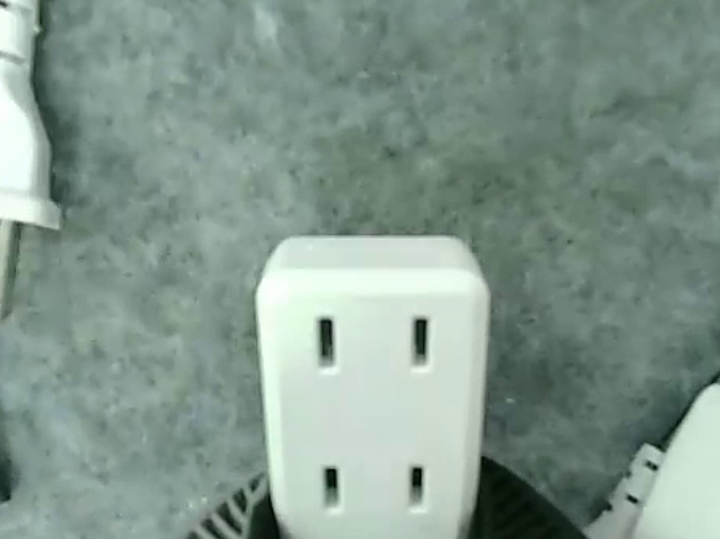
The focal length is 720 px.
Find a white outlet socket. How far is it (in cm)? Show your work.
Position in the image: (375, 387)
Opposite edges: (264, 415), (482, 415)
Apparent size = 482 - 264 = 218 px
True size: about 3.1 cm
Distance = focal length * true size / apparent size = 720 * 3.1 / 218 = 10.2 cm
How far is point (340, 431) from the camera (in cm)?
10.1
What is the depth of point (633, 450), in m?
0.141
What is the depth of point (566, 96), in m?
0.117
